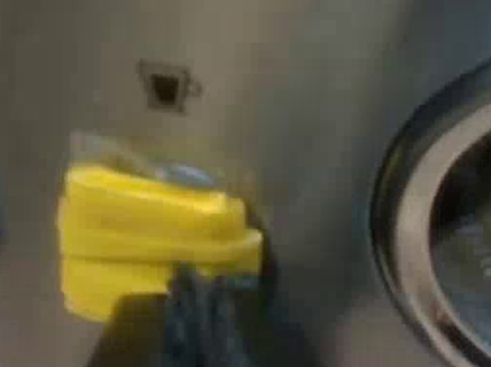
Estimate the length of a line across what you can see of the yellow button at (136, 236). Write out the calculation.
Actual size ≈ 2.3 cm
Endpoints: (56, 240), (262, 230)
Size in the image = √((262 − 56)² + (240 − 230)²) = 206 px
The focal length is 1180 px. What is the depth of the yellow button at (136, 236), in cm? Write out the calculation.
Distance = focal length × actual size / size in the image = 1180 × 2.3 / 206 = 13.2 cm
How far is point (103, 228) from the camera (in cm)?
12.9
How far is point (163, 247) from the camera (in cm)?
12.7
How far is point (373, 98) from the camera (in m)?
0.112
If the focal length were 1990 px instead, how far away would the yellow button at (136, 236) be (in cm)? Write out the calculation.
Distance = focal length × actual size / size in the image = 1990 × 2.3 / 206 = 22.2 cm
